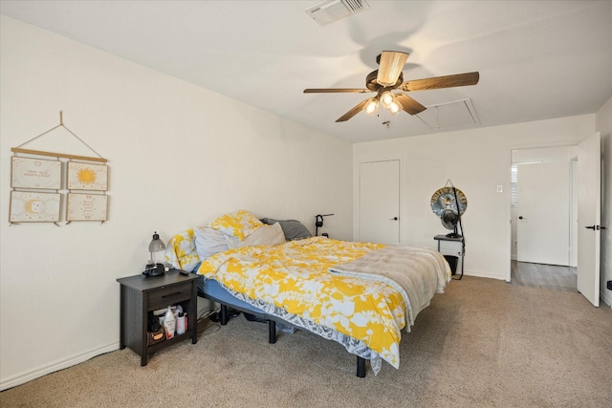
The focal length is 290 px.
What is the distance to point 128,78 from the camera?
8.26ft

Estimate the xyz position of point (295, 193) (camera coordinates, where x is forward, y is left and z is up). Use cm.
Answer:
(438, 17, 16)

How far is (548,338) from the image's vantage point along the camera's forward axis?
2.57 meters

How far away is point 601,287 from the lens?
141 inches

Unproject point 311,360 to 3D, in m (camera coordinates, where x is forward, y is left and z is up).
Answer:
(2.27, -0.04, -1.23)

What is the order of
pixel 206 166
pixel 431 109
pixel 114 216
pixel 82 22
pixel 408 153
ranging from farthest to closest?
pixel 408 153 > pixel 431 109 > pixel 206 166 > pixel 114 216 > pixel 82 22

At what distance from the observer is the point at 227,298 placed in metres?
2.58

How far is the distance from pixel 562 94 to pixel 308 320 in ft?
12.0

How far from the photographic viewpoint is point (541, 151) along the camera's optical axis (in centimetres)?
552

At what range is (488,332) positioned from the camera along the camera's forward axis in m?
2.71

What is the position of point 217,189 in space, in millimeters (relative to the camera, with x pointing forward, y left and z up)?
(3266, 996, 162)

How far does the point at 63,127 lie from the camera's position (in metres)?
2.17

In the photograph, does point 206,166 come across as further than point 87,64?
Yes

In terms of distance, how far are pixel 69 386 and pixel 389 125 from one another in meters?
4.59

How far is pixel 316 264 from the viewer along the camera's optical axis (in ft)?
8.45

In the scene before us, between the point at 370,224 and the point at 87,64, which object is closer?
the point at 87,64

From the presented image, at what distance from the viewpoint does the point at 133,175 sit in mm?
2553

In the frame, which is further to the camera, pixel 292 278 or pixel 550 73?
pixel 550 73

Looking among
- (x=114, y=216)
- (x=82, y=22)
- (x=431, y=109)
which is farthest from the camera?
(x=431, y=109)

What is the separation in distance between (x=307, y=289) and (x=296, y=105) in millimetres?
2408

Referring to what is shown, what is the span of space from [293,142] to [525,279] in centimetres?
419

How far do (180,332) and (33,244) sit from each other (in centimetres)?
124

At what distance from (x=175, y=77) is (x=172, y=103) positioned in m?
0.26
